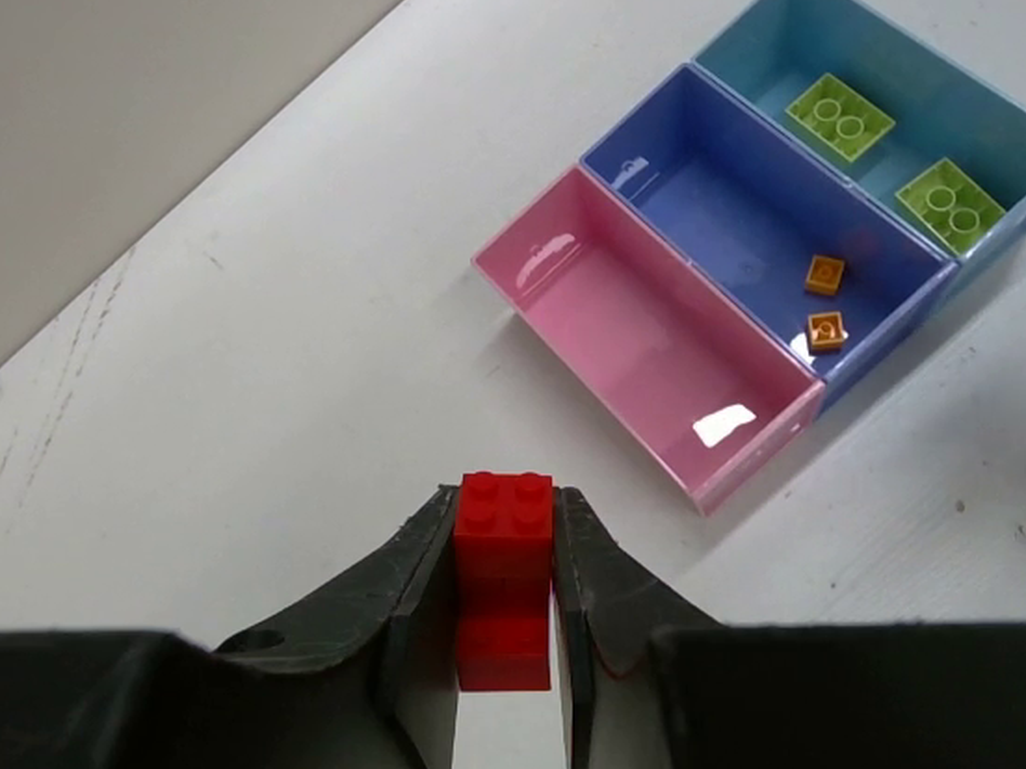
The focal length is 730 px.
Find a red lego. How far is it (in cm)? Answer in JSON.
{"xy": [504, 591], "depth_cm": 12.3}
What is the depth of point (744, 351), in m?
0.36
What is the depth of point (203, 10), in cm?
44.7
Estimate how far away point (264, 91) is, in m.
0.51
